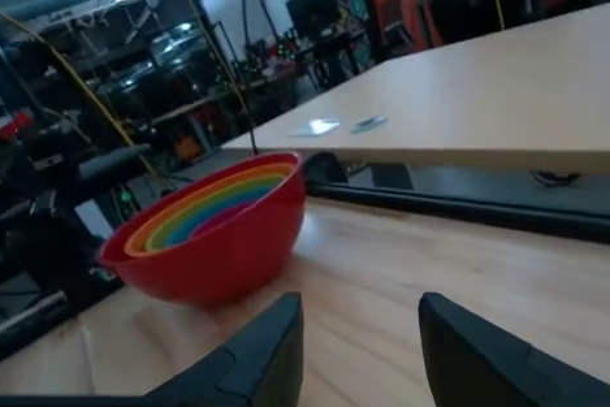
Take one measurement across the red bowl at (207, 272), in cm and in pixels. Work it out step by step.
Physical size ≈ 21.2 cm
Edge pixels: (124, 283), (305, 199)
Size in pixels = √((305 - 124)² + (283 - 199)²) = 200 px
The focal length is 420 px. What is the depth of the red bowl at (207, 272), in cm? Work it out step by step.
Distance = focal length · physical size / size in pixels = 420 · 21.2 / 200 = 44.5 cm
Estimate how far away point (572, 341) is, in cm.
27.2
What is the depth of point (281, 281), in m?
0.487
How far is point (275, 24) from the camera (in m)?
4.309
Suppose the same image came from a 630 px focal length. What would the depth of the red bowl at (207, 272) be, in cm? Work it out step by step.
Distance = focal length · physical size / size in pixels = 630 · 21.2 / 200 = 66.8 cm
